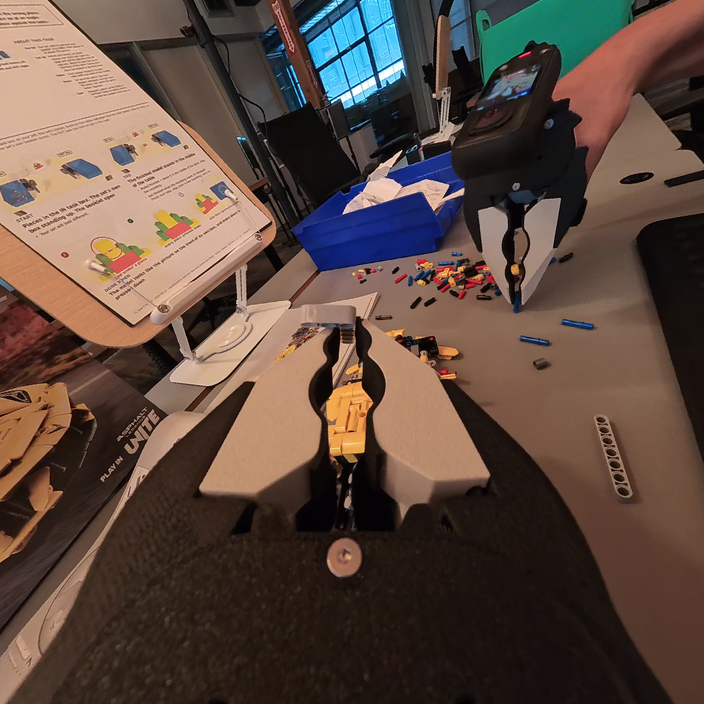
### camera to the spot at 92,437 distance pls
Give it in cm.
34.1

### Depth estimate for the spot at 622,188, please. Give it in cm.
41.3

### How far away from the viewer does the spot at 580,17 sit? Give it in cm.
87.2

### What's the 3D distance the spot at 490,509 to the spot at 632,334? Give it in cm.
27.6

